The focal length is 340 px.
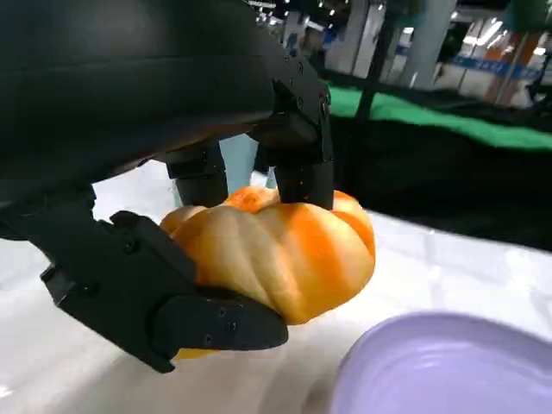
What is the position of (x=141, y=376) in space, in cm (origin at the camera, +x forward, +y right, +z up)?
(17.0, -7.0, -8.5)

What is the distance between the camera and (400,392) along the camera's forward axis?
0.587 ft

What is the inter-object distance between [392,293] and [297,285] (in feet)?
0.625

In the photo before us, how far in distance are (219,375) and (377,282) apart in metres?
0.160

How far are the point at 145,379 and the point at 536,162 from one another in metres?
0.655

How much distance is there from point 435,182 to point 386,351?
1.701 ft

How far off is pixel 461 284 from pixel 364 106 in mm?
463

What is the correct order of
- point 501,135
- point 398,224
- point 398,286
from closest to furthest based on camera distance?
point 398,286, point 398,224, point 501,135

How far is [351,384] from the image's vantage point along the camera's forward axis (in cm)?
16.4

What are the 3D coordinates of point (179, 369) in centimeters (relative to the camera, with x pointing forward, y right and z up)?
(17.8, -5.3, -8.5)

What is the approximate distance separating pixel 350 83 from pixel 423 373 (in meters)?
0.646

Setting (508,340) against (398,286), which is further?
(398,286)

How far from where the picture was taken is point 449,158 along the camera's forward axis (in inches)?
24.54

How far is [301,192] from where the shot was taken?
13.0 centimetres

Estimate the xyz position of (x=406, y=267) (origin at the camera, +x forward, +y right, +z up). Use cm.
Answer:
(31.9, 11.9, -5.6)

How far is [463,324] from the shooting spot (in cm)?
21.0

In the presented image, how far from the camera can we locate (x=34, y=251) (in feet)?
0.796

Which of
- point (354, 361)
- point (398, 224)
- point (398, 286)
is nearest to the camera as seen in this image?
point (354, 361)

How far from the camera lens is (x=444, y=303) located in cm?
27.8

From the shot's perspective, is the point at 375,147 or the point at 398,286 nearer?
the point at 398,286

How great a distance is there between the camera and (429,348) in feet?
0.662

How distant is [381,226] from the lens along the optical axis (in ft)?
1.312

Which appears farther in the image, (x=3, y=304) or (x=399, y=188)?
(x=399, y=188)
